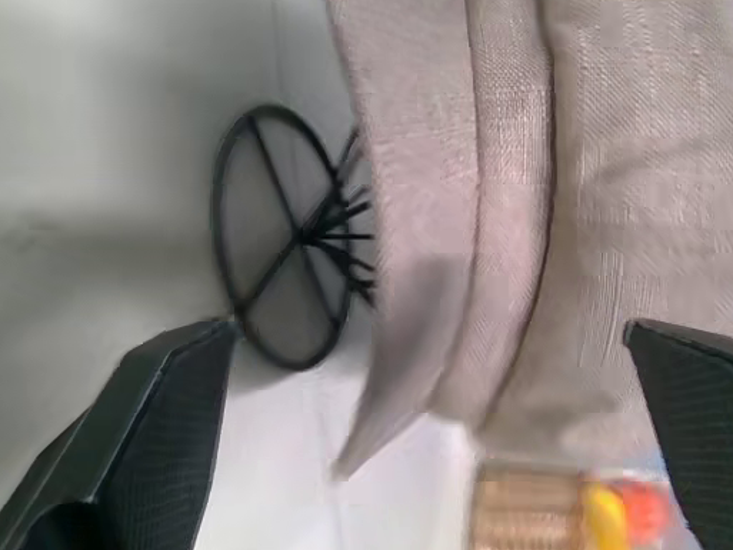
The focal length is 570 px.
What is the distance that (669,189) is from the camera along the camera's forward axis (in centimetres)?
13.4

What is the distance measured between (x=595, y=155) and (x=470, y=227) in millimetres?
32

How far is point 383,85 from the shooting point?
0.115 m

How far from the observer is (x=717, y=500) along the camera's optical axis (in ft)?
0.258

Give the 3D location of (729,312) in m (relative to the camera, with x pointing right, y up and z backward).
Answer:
(0.089, -0.009, -0.141)

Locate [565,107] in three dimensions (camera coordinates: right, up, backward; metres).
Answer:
(0.046, 0.039, -0.135)

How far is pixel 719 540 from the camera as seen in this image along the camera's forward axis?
0.255 feet

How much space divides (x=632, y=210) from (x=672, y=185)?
1.3cm

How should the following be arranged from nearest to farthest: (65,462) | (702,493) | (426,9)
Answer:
1. (65,462)
2. (702,493)
3. (426,9)

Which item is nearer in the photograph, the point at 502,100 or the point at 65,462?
the point at 65,462

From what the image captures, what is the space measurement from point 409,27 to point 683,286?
89 mm

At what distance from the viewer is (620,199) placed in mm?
131

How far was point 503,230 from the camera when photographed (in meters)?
0.137

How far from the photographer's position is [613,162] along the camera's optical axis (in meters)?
0.132

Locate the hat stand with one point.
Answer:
[289,240]

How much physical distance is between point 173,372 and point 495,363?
11.3cm

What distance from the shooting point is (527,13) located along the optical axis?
13.6cm
